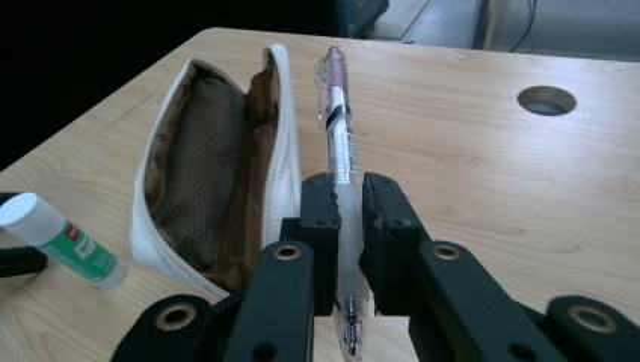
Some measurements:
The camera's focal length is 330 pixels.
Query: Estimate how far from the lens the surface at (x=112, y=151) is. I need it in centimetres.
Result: 39.1cm
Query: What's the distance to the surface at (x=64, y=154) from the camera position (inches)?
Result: 16.0in
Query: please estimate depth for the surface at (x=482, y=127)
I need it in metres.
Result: 0.310m
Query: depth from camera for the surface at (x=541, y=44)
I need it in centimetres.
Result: 144.3cm
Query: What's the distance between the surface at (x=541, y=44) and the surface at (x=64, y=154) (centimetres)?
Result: 176.6cm
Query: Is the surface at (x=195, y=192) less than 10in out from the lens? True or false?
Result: true
